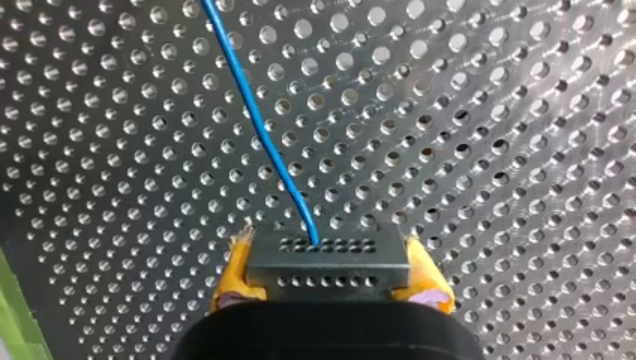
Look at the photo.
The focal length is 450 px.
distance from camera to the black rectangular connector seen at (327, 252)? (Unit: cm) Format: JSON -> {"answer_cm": 11.9}
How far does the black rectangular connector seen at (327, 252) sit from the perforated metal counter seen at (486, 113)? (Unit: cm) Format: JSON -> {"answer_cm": 17.1}
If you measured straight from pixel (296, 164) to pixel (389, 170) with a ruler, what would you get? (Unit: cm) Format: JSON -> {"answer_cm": 5.8}
